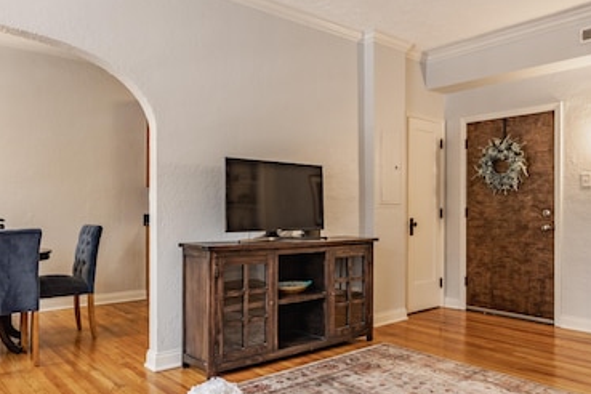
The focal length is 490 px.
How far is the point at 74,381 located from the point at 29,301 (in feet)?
2.15

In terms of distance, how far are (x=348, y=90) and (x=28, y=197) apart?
3.44 m

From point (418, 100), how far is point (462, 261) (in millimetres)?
1816

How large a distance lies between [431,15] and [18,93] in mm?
4107

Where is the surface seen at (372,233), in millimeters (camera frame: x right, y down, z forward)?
(737, 346, 4636)

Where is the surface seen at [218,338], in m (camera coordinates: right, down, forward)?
(-0.50, 0.93, 3.19)

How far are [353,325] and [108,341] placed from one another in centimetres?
202

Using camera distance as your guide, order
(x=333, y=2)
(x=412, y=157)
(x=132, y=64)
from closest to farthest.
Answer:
(x=132, y=64), (x=333, y=2), (x=412, y=157)

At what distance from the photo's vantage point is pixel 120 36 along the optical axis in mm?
3251

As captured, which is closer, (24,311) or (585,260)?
(24,311)

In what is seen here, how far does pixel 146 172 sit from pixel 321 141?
2526 mm

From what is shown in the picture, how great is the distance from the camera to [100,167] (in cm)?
557

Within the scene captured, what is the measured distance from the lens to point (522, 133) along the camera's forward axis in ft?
15.9

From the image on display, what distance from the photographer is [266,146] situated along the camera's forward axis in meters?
4.02

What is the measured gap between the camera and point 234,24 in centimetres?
385

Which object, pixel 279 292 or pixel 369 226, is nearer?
pixel 279 292

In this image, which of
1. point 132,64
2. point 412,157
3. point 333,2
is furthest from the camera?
point 412,157

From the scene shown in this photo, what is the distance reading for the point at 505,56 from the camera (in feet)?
15.4

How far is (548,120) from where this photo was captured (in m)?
4.68

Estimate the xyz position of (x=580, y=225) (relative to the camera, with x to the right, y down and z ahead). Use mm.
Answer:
(2608, 259, 4414)

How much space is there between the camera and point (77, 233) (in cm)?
541

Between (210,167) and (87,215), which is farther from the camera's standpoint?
(87,215)

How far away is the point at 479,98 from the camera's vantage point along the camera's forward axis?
17.1ft
